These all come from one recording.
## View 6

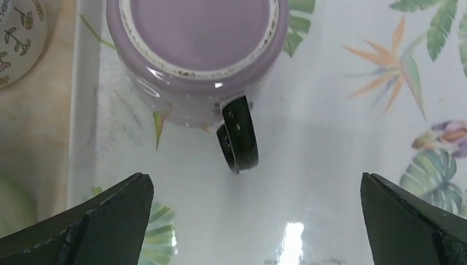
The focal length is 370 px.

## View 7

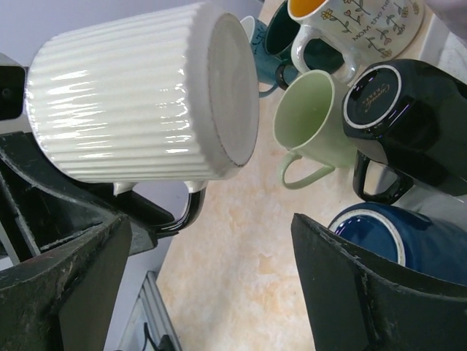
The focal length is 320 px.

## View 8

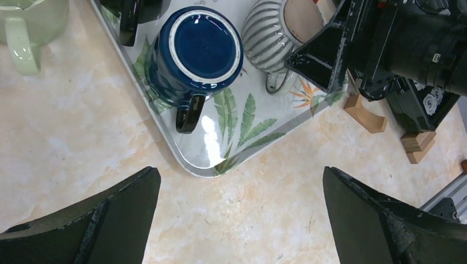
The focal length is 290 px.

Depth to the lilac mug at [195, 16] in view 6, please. Around 16.6 cm.
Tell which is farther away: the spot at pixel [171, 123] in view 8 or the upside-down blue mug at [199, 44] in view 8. The spot at pixel [171, 123] in view 8.
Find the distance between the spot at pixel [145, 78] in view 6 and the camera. Around 16.5 cm.
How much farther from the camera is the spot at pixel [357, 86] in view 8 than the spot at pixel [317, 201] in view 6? 22.4 cm.
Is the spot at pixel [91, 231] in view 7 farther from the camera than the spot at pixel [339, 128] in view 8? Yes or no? No.
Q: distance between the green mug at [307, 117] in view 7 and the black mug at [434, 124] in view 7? Around 17.8 cm.
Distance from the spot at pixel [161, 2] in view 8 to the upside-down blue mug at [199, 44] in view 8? Around 7.9 cm.
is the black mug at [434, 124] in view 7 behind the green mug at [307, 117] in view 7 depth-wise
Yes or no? No.
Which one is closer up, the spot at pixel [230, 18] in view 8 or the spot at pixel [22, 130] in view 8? The spot at pixel [22, 130] in view 8.
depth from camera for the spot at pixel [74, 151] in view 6 Around 22.9 cm.
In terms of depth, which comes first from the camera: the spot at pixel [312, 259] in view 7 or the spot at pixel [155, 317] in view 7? The spot at pixel [312, 259] in view 7.
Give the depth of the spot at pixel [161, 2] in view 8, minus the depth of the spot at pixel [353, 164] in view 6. 4.8 cm.
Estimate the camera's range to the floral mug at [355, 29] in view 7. Around 32.4 cm.
